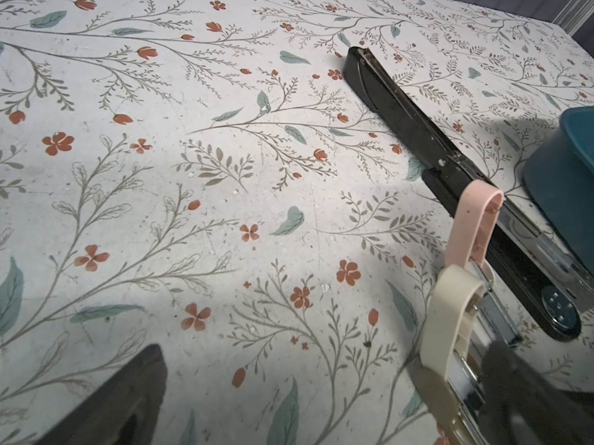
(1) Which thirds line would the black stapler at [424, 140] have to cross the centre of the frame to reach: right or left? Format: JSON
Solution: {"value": "left"}
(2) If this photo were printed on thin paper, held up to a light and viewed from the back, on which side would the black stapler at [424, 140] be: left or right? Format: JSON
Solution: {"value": "left"}
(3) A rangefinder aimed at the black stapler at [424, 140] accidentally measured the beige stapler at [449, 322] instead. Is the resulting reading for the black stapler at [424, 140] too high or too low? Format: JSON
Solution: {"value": "too low"}
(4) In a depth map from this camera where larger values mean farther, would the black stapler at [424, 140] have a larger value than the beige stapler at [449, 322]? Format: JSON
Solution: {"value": "yes"}
